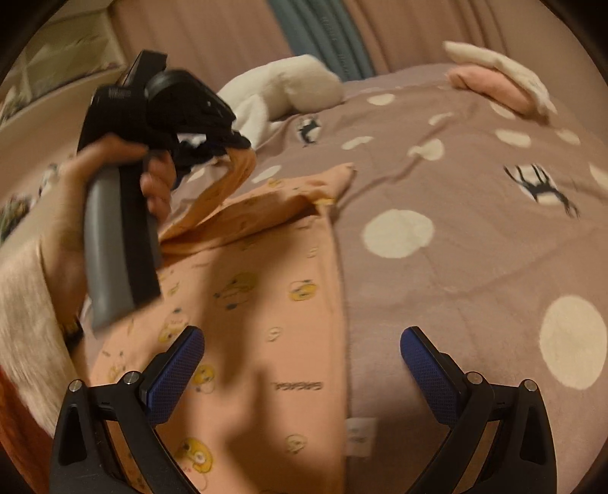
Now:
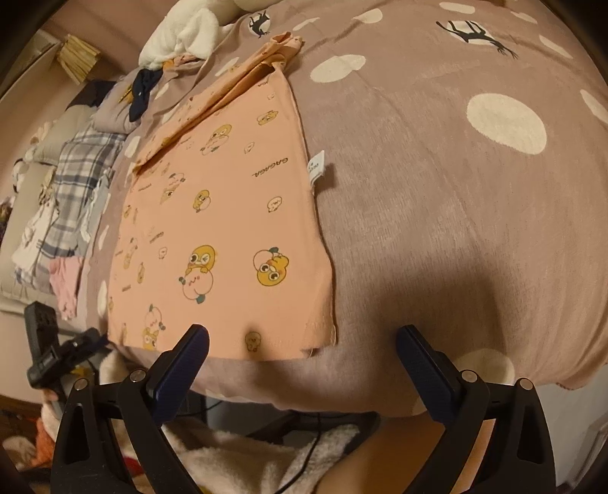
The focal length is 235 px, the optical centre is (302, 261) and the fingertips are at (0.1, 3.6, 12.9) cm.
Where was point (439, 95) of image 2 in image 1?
[517, 308]
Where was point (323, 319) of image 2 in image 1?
out of view
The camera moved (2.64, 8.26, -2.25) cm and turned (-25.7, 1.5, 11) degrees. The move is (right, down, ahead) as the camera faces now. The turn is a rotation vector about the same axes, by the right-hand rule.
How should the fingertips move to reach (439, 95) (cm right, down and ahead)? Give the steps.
In image 1: (517, 308)
Lens distortion: too large to triangulate
Depth ≈ 11.9 cm
Right of the camera ≈ 10.2 cm
Down from the camera ≈ -12.3 cm
From the fingertips = (right, down, depth) - fingertips = (10.2, -12.3, 11.9) - (0.1, 3.6, 12.9) = (10.1, -15.9, -1.0) cm
Is that point where the fingertips would close? no
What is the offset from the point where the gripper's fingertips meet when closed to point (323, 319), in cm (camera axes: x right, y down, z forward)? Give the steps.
In image 1: out of view, so can't triangulate
Depth ≈ 11.1 cm
Right of the camera = (x - centre x) × depth / focal length = (323 - 302) × 11.1 / 235 = 1.0 cm
Down from the camera = (y - centre y) × depth / focal length = (319 - 261) × 11.1 / 235 = 2.7 cm
From the fingertips = (right, down, depth) - fingertips = (1.0, 2.7, 11.1) - (0.1, 3.6, 12.9) = (0.9, -0.9, -1.8) cm
Is that point where the fingertips would close? maybe
